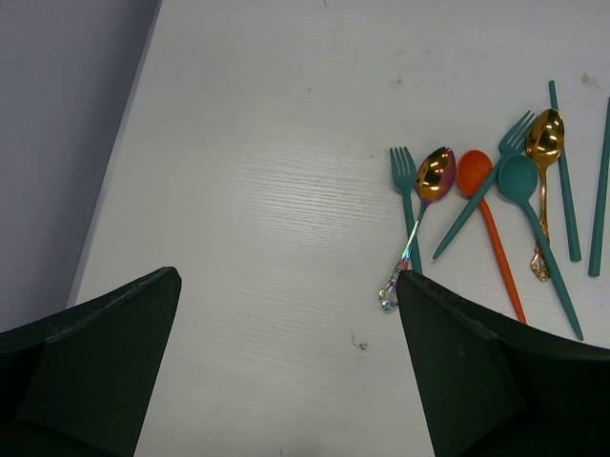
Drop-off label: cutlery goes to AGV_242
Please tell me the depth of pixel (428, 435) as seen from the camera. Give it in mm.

About 319 millimetres

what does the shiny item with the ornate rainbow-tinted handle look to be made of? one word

Metal

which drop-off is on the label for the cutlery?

AGV_242

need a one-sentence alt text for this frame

Colourful spoons, forks and sticks lie on a pale surface in front of dark gripper fingers.

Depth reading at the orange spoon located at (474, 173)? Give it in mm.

About 349 millimetres

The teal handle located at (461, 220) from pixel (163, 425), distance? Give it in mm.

About 335 millimetres

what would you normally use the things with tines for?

They're normally used for picking up and eating food.

